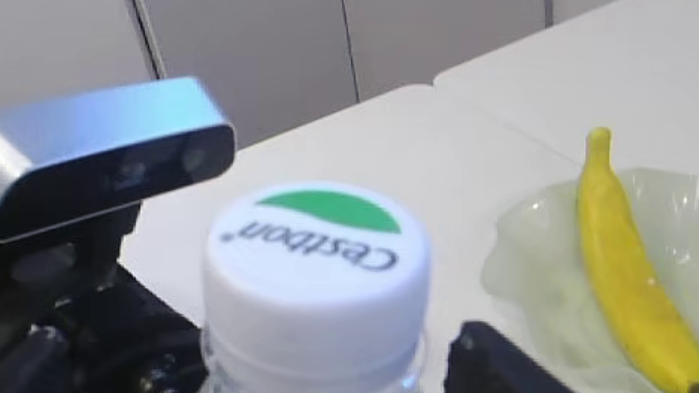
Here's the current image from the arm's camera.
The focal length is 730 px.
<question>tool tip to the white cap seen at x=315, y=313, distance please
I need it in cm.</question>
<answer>Something like 2.1 centimetres.</answer>
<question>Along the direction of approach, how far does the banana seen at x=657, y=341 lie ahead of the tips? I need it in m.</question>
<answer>Still 0.261 metres.</answer>
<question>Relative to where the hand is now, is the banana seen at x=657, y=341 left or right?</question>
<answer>Pretty sure it's right.</answer>
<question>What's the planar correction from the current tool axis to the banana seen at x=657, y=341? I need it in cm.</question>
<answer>Move 24.7 centimetres to the right and 19.1 centimetres down.</answer>
